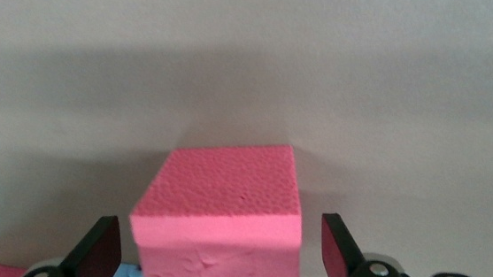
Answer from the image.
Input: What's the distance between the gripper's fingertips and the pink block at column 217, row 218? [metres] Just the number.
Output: 0.055
